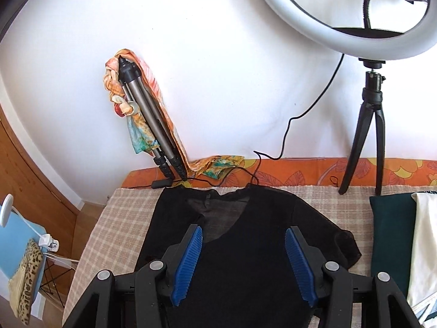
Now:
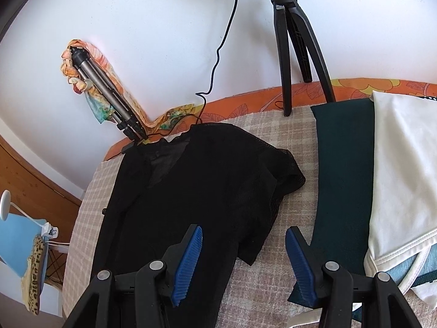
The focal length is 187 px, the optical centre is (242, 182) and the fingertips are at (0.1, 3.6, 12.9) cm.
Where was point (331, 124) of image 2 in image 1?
[385, 216]
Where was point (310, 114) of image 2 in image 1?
[361, 196]
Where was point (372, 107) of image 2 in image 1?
[414, 207]
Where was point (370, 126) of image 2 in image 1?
[412, 221]
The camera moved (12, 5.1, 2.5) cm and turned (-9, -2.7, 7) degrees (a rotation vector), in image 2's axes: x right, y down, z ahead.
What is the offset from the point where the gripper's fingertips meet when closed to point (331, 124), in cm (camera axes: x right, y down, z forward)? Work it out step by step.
In image 1: (385, 216)
Lens distortion: too large to triangulate
Estimated depth ≈ 17.0 cm
Right of the camera ≈ 9.1 cm
Down from the camera ≈ -5.9 cm
Offset = (right, down, depth) - fingertips = (9.1, -5.9, 17.0) - (0.1, 3.6, 12.9) = (9.0, -9.5, 4.1) cm
Between the fingers? no
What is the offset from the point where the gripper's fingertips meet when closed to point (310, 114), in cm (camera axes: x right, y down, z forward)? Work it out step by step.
In image 1: (361, 196)
Lens distortion: too large to triangulate
Estimated depth ≈ 23.8 cm
Right of the camera ≈ 9.5 cm
Down from the camera ≈ -9.5 cm
Offset = (right, down, depth) - fingertips = (9.5, -9.5, 23.8) - (0.1, 3.6, 12.9) = (9.4, -13.1, 10.9) cm
Between the fingers? no
